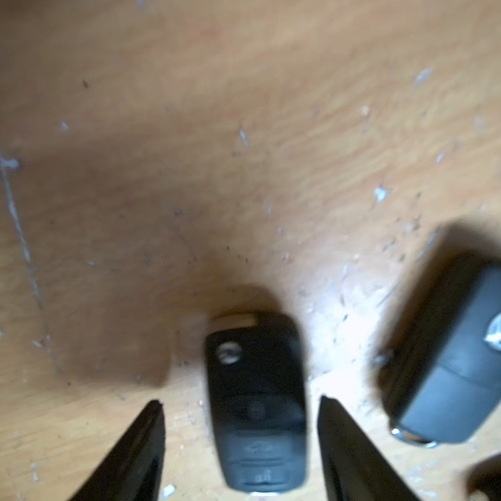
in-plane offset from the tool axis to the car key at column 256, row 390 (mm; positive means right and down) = 6, -16
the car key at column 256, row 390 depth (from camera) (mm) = 84
